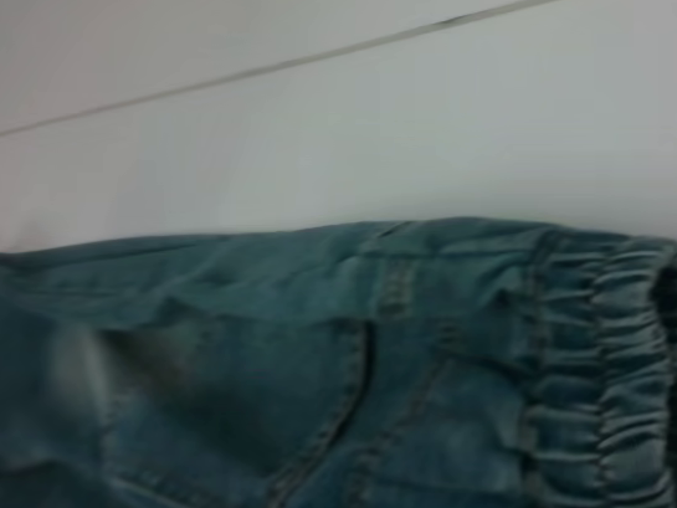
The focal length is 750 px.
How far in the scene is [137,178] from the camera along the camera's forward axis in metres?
0.491

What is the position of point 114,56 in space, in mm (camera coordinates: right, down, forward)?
(-163, -144, 559)

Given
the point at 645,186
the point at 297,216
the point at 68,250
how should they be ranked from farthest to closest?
the point at 68,250 → the point at 297,216 → the point at 645,186

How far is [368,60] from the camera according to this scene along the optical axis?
1.334 feet

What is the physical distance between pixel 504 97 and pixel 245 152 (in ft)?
0.528

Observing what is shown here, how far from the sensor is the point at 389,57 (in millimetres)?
398

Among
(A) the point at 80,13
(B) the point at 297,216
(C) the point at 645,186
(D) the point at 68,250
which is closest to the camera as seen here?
(C) the point at 645,186

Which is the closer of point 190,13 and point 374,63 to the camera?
point 374,63

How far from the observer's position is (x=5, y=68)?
2.158ft

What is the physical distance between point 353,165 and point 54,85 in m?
0.322

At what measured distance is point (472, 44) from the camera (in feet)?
1.210

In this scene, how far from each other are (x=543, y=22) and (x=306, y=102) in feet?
0.452

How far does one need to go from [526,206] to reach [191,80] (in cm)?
26.4

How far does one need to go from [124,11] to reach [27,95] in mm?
112

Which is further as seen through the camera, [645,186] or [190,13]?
[190,13]

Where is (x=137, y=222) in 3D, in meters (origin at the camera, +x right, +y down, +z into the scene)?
(-0.125, -0.019, 0.474)

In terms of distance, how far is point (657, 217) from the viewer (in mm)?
287

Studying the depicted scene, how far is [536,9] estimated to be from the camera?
13.93 inches

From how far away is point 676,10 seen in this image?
1.023 feet

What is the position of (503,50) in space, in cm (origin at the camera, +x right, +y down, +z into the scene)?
(7.8, -9.7, 35.6)

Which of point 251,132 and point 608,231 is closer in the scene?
point 608,231

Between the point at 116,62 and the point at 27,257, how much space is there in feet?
0.506

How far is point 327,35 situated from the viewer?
0.433m
